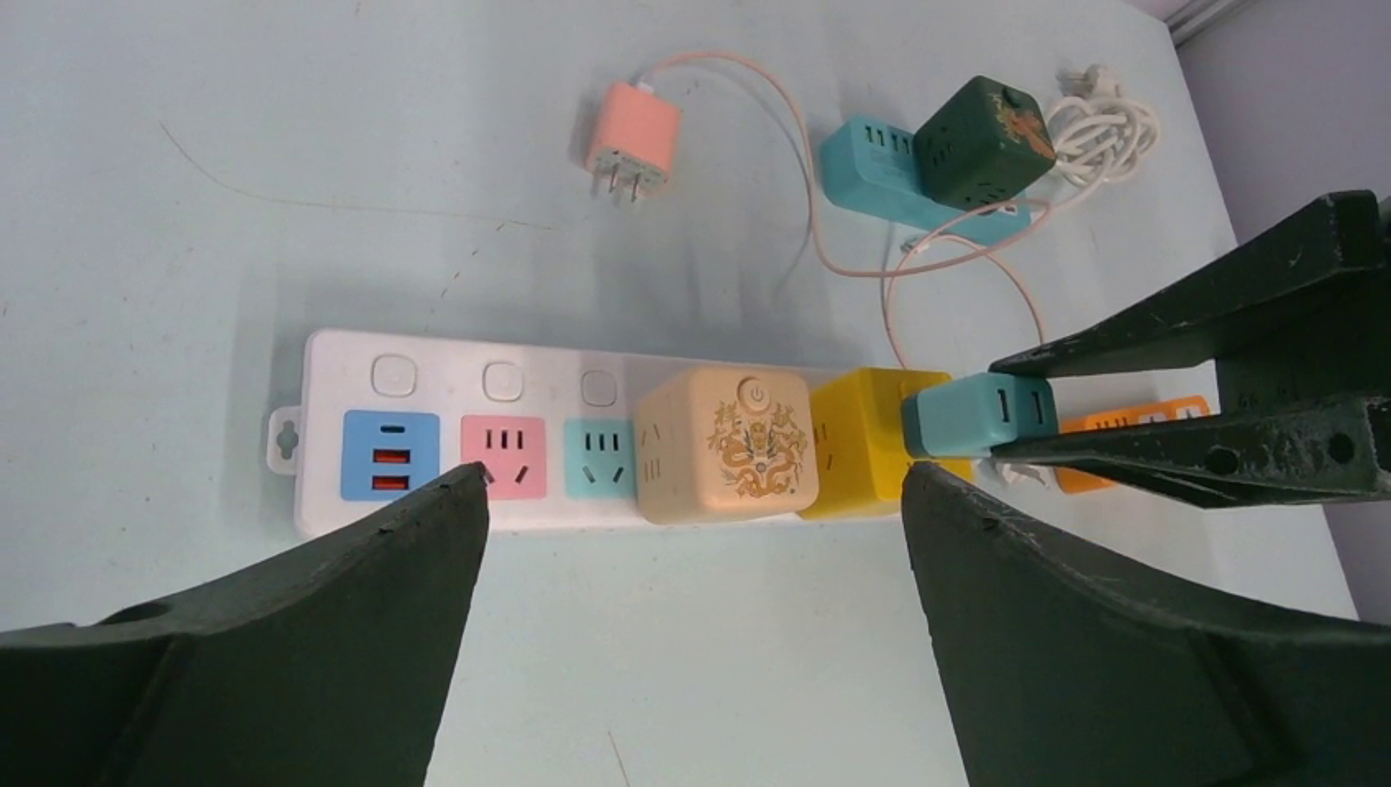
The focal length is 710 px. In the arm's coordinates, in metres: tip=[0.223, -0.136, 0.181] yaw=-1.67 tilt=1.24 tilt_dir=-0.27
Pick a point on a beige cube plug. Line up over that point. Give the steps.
Beige cube plug: pixel (722, 425)
Spot straight below the gripper: (508, 561)
Gap right in the picture ≈ 0.057 m
Gap up in the picture ≈ 0.045 m
Picture right, in the arm's axes = (cos(yaw), sin(yaw)) = (cos(-1.67), sin(-1.67)) = (-0.099, -0.995)
Picture up, in the arm's axes = (-sin(yaw), cos(yaw)) = (0.995, -0.099)
Move = gap right · picture right + gap up · picture up = 0.057 · (-0.099, -0.995) + 0.045 · (0.995, -0.099) = (0.039, -0.061) m
Goal = tip + move = (0.223, -0.136) + (0.039, -0.061) = (0.262, -0.197) m
Distance to move = √(0.039² + (-0.061)²) = 0.072 m
Lined up before the move (within 0.02 m)? 0.072 ≥ 0.02, so no
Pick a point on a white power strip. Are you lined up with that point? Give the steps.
White power strip: pixel (412, 384)
Spot straight below the gripper: (508, 561)
Gap right in the picture ≈ -0.049 m
Gap up in the picture ≈ 0.062 m
Picture right, in the arm's axes = (cos(yaw), sin(yaw)) = (cos(-1.67), sin(-1.67)) = (-0.099, -0.995)
Picture up, in the arm's axes = (-sin(yaw), cos(yaw)) = (0.995, -0.099)
Move = gap right · picture right + gap up · picture up = -0.049 · (-0.099, -0.995) + 0.062 · (0.995, -0.099) = (0.067, 0.043) m
Goal = tip + move = (0.223, -0.136) + (0.067, 0.043) = (0.290, -0.093) m
Distance to move = √(0.067² + 0.043²) = 0.080 m
Lined up (within 0.02 m)? 0.080 ≥ 0.02, so no
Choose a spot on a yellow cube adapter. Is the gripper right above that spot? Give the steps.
Yellow cube adapter: pixel (857, 402)
Spot straight below the gripper: (508, 561)
Gap right in the picture ≈ 0.125 m
Gap up in the picture ≈ 0.065 m
Picture right, in the arm's axes = (cos(yaw), sin(yaw)) = (cos(-1.67), sin(-1.67)) = (-0.099, -0.995)
Picture up, in the arm's axes = (-sin(yaw), cos(yaw)) = (0.995, -0.099)
Move = gap right · picture right + gap up · picture up = 0.125 · (-0.099, -0.995) + 0.065 · (0.995, -0.099) = (0.052, -0.131) m
Goal = tip + move = (0.223, -0.136) + (0.052, -0.131) = (0.275, -0.267) m
Distance to move = √(0.052² + (-0.131)²) = 0.141 m
Lined up (within 0.02 m)? 0.141 ≥ 0.02, so no
